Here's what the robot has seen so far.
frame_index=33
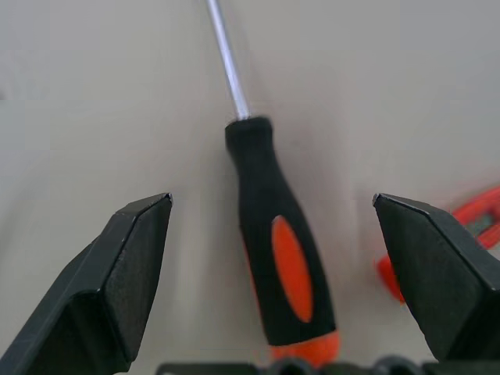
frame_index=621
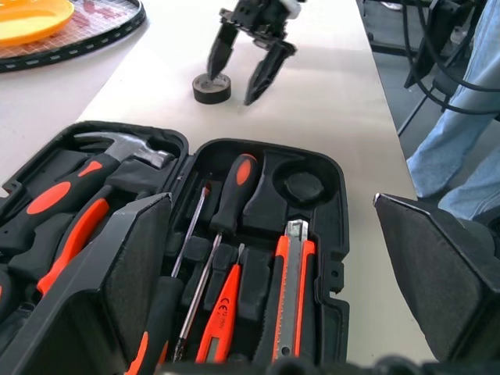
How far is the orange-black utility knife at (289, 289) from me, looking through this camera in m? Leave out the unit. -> 0.211
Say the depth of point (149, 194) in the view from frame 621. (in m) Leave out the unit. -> 0.263
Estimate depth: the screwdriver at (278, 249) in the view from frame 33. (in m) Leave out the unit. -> 0.104
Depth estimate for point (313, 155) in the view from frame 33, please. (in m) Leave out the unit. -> 0.135
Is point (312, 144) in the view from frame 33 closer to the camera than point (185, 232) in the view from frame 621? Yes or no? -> Yes
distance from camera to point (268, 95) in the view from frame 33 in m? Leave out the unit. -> 0.141
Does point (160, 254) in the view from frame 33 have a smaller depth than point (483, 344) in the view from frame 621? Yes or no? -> No
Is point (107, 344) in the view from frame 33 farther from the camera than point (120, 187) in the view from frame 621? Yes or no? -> No
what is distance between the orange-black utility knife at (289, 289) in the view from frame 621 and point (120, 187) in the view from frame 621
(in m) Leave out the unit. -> 0.168
